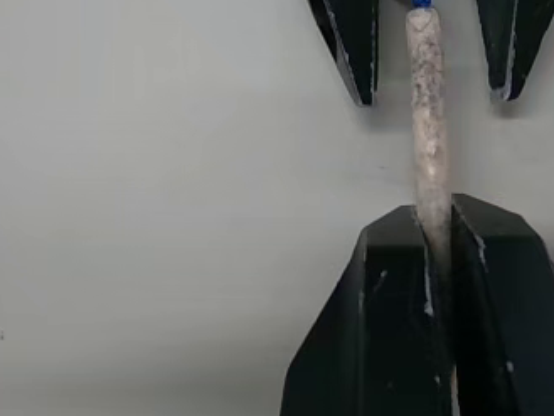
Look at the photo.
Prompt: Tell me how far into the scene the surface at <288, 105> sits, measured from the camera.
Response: 11.4 cm

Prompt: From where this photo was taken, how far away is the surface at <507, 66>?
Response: 9.6 cm

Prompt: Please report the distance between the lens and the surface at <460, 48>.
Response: 11.0 cm

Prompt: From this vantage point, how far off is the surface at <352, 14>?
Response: 9.4 cm

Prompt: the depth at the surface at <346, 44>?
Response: 9.5 cm

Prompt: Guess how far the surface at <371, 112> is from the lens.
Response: 11.0 cm

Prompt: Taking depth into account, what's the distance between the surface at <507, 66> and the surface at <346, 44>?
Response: 2.5 cm

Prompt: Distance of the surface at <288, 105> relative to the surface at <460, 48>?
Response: 3.1 cm

